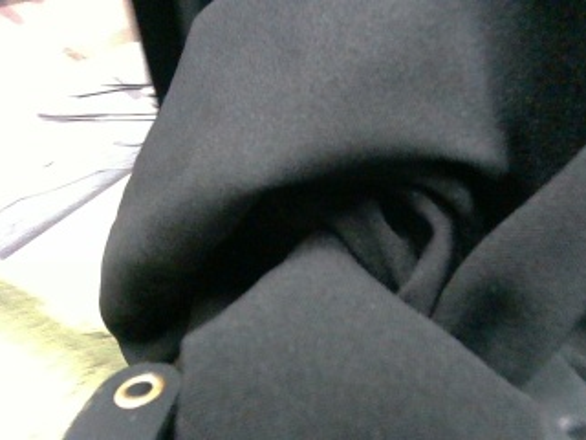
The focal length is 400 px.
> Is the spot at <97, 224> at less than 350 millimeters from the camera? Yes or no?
no
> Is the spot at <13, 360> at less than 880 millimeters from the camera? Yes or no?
yes
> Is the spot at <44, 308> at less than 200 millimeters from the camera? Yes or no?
no
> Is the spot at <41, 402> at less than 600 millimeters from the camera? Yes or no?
yes
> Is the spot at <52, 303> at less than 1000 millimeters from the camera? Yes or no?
yes
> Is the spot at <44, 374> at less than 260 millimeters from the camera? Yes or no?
no
